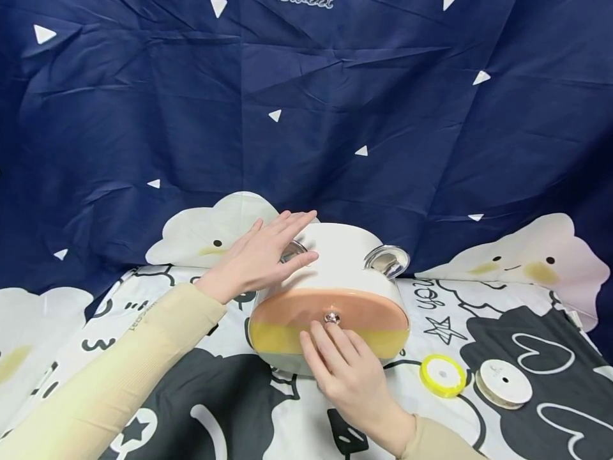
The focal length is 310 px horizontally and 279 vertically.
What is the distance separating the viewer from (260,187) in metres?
0.598

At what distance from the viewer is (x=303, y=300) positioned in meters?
0.392

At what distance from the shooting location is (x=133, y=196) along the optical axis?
24.31 inches

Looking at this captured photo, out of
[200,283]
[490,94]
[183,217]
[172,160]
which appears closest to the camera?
[200,283]

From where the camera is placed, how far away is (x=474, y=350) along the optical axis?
1.929ft

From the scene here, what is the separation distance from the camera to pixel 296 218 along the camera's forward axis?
1.404 feet

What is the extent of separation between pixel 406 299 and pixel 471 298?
15.5cm

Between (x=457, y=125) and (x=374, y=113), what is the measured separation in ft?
0.475

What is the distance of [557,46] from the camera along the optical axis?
1.400 ft

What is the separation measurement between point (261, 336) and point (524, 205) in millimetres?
529

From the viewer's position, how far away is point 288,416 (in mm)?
478

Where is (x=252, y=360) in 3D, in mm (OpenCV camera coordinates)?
(-99, 266, 565)

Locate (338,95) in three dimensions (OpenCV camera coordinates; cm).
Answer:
(5.2, -24.2, 49.3)

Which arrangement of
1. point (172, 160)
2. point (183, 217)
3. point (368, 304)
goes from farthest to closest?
point (183, 217) > point (172, 160) > point (368, 304)

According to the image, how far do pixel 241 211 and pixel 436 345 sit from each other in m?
0.490

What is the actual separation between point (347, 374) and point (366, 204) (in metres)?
0.392

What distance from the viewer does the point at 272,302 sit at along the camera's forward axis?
401 mm

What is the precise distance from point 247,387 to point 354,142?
51.2 cm

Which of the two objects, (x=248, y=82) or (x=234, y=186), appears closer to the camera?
(x=248, y=82)

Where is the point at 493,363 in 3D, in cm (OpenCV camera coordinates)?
(33.4, 26.5, 53.6)

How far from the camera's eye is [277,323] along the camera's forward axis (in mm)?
425

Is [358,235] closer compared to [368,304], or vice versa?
[368,304]

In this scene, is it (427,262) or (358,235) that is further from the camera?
(427,262)
